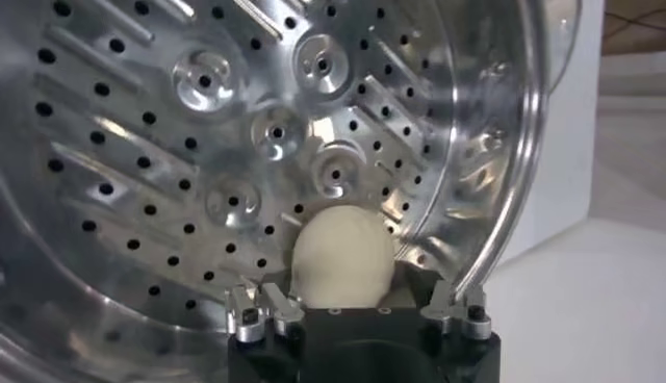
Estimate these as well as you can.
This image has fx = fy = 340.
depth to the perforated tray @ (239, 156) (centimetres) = 21.3
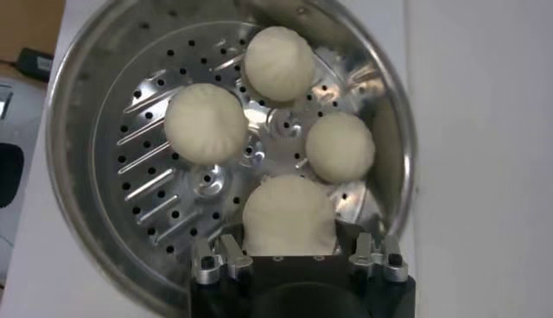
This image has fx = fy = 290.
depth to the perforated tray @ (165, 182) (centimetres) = 26.3
